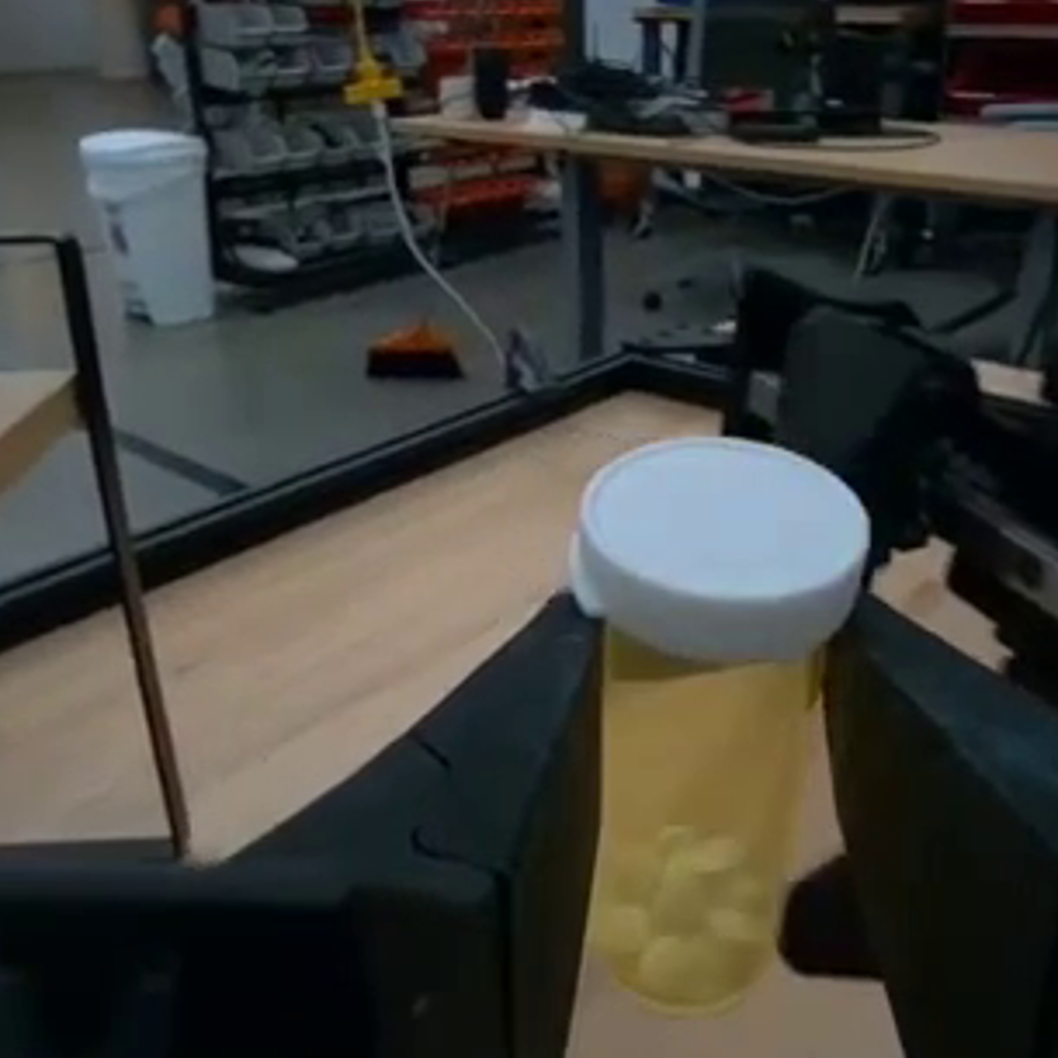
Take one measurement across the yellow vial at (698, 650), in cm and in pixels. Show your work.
Physical span ≈ 6.0 cm
Endpoints: (627, 984), (743, 442)
Apparent span = √((743 − 627)² + (984 − 442)²) = 554 px
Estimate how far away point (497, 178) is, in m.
4.140
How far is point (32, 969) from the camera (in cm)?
3.3
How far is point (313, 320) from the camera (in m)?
3.720
